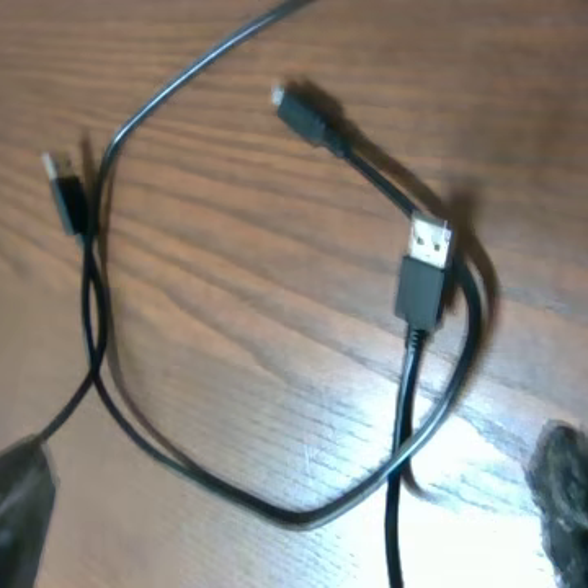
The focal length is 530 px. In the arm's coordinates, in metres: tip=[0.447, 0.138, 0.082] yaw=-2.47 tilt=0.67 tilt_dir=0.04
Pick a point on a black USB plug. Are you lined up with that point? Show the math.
Black USB plug: pixel (427, 260)
Going straight down, the gripper lands at: (432, 387)
Error right in the picture ≈ 0.002 m
Error up in the picture ≈ 0.041 m
Picture right, in the arm's axes = (cos(yaw), sin(yaw)) = (cos(-2.47), sin(-2.47)) = (-0.783, -0.622)
Picture up, in the arm's axes = (-sin(yaw), cos(yaw)) = (0.622, -0.783)
Move = error right × picture right + error up × picture up = 0.002 × (-0.783, -0.622) + 0.041 × (0.622, -0.783) = (0.024, -0.033) m
Goal = tip + move = (0.447, 0.138) + (0.024, -0.033) = (0.471, 0.105) m
Length of the move = √(0.024² + (-0.033)²) = 0.041 m
Lined up (within 0.02 m)? 0.041 ≥ 0.02, so no
